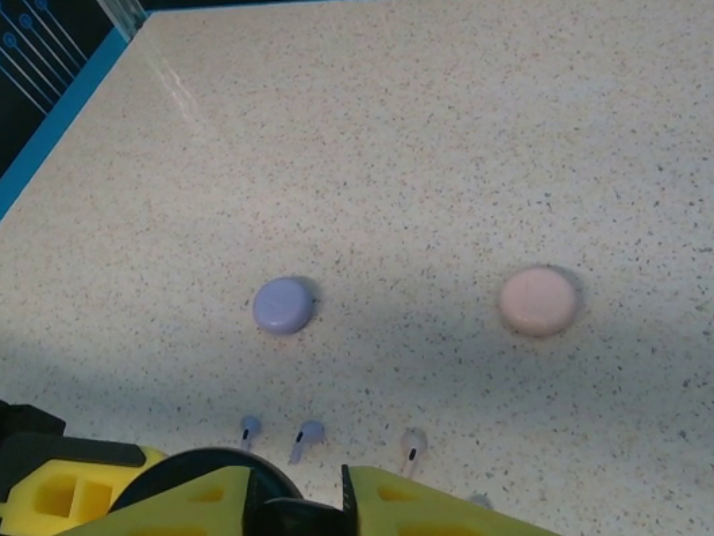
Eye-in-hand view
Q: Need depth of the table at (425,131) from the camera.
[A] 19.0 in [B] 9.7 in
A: A
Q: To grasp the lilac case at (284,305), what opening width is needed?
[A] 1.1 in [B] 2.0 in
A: B
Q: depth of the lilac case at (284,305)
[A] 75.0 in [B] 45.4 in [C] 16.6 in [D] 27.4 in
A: C
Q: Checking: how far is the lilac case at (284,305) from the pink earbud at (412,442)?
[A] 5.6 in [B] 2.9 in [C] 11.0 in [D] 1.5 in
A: A
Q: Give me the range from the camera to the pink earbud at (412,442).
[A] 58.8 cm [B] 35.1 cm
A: B
